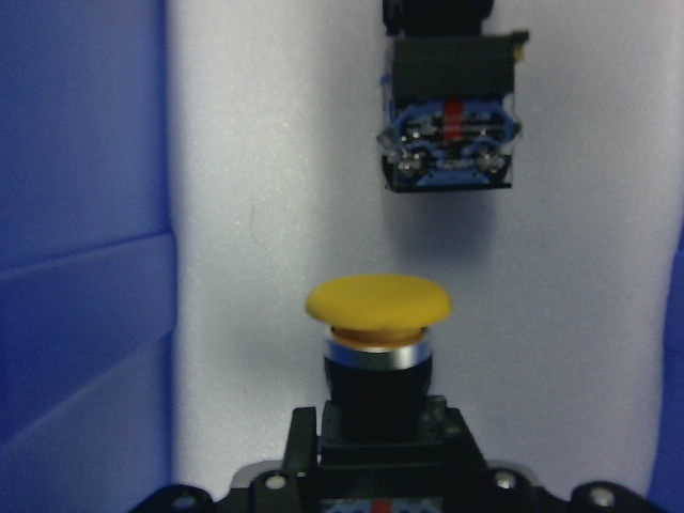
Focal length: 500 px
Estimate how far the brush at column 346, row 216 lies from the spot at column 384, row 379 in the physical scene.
Not in the image

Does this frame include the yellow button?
Yep

